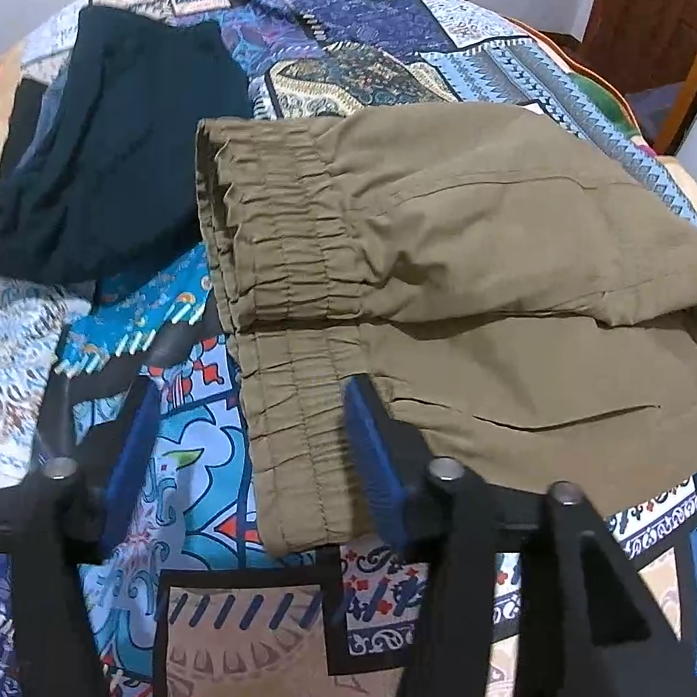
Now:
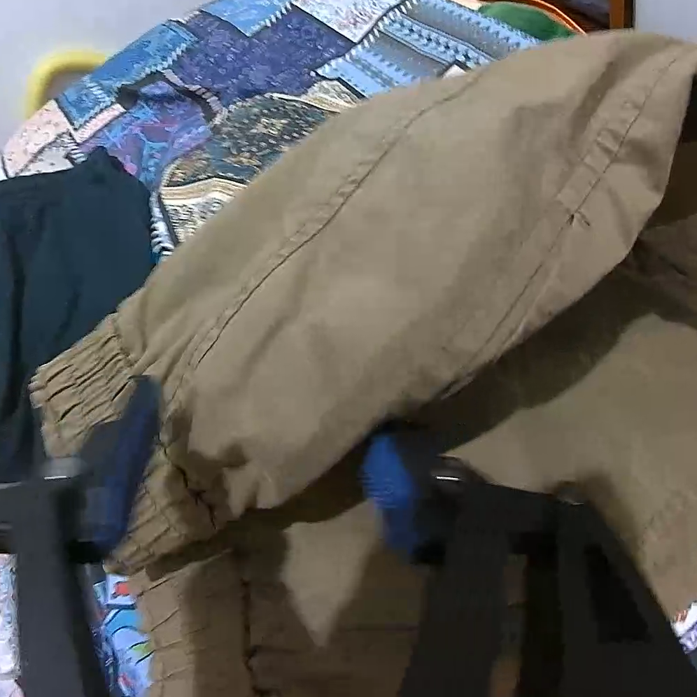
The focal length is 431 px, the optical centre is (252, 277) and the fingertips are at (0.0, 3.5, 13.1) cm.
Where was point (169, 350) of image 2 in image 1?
[367, 172]
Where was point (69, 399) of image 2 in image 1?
[245, 152]
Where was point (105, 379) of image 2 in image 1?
[291, 158]
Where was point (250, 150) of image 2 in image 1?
[366, 80]
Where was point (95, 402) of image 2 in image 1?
[278, 169]
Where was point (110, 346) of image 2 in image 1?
[299, 137]
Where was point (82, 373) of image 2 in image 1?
[260, 140]
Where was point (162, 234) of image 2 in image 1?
[268, 109]
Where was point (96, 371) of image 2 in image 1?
[279, 146]
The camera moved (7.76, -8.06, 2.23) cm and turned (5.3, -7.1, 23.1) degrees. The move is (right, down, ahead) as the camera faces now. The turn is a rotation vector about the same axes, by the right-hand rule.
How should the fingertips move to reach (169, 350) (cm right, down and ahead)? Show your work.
Match in image 1: (367, 172)
Lens distortion: small
Corrected for the turn = (367, 172) rotated by (-5.3, 7.1, -23.1) degrees = (378, 162)
Disparity in x = 378 - 169 = 209 px
Pixels from centre = 378 - 252 = 126 px
Depth = (focal length · move right - pixels from centre · move ahead) / disparity = (431 · 7.76 - 126 · 2.23) / 209 = (3344.56 - 280.98) / 209 = 3063.58 / 209 = 14.7 cm
Right of the camera = (x - centre x) · depth / focal length = (169 - 252) · 14.7 / 431 = -2.8 cm
Down from the camera = (y - centre y) · depth / focal length = (350 - 277) · 14.7 / 431 = 2.5 cm
From the fingertips = (right, down, depth) - fingertips = (-2.8, 2.5, 14.7) - (0.0, 3.5, 13.1) = (-2.8, -1.0, 1.6) cm
Would the fingertips close on that exact spot? no
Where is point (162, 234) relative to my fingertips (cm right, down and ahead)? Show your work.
Match in image 1: (268, 109)
Lens distortion: small
Corrected for the turn = (268, 109) rotated by (-5.3, 7.1, -23.1) degrees = (261, 149)
Disparity in x = 261 - 162 = 99 px
Pixels from centre = 261 - 252 = 9 px
Depth = (focal length · move right - pixels from centre · move ahead) / disparity = (431 · 7.76 - 9 · 2.23) / 99 = (3344.56 - 20.07) / 99 = 3324.49 / 99 = 33.6 cm
Right of the camera = (x - centre x) · depth / focal length = (162 - 252) · 33.6 / 431 = -7.0 cm
Down from the camera = (y - centre y) · depth / focal length = (234 - 277) · 33.6 / 431 = -3.4 cm
From the fingertips = (right, down, depth) - fingertips = (-7.0, -3.4, 33.6) - (0.0, 3.5, 13.1) = (-7.0, -6.9, 20.5) cm
Would the fingertips close on that exact spot? no
